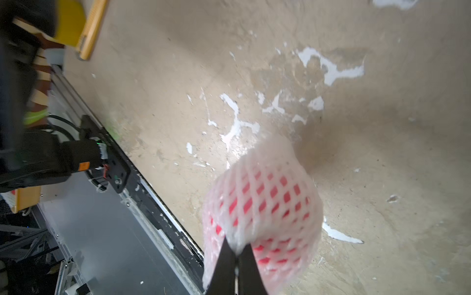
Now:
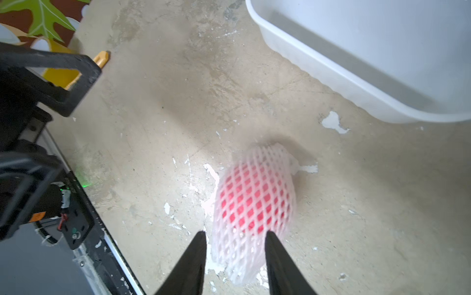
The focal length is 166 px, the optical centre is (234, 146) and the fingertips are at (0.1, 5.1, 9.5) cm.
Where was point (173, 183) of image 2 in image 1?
[192, 122]
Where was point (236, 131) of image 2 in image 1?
[253, 46]
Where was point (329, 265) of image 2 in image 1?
[375, 187]
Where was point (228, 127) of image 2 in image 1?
[244, 43]
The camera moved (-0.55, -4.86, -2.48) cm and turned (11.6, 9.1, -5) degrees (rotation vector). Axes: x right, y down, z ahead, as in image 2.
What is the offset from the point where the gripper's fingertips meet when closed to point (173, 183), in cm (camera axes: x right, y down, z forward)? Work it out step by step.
In image 1: (192, 122)
Lens distortion: small, but non-square pixels can throw off triangulation
Depth by eye ≈ 27.4 cm
Right of the camera ≈ -10.0 cm
Down from the camera ≈ 5.6 cm
From the fingertips = (right, down, depth) − fingertips = (-10.0, 5.6, 27.4) − (0.1, 5.1, 9.5) = (-10.1, 0.5, 17.9) cm
Between the fingers? no
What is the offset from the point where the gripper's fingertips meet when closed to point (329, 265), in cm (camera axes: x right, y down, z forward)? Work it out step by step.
In image 1: (375, 187)
Lens distortion: small, but non-square pixels can throw off triangulation
Depth by eye ≈ 19.6 cm
Right of the camera ≈ 11.3 cm
Down from the camera ≈ 13.1 cm
From the fingertips = (right, down, depth) − fingertips = (11.3, 13.1, 19.6) − (0.1, 5.1, 9.5) = (11.2, 8.0, 10.1) cm
Between the fingers? no
